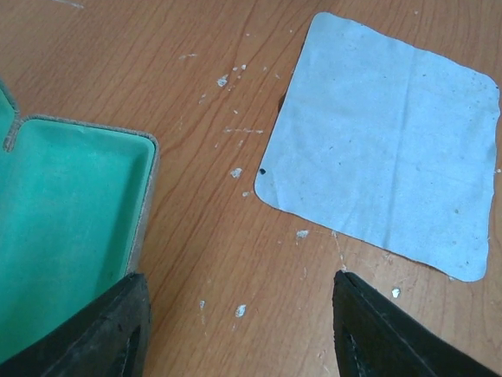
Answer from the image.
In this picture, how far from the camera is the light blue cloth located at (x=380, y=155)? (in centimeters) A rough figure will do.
~20 centimeters

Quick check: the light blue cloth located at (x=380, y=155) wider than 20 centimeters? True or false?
false

